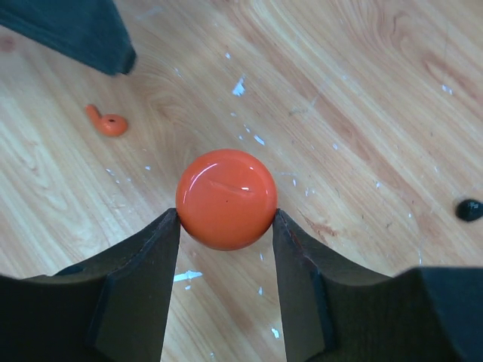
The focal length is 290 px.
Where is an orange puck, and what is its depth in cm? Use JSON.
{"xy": [227, 188], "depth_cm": 13.4}
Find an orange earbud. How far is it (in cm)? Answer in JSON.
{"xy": [111, 124], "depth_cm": 19.3}
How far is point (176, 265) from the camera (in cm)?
12.3
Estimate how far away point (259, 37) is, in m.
0.23
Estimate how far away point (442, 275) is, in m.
0.03
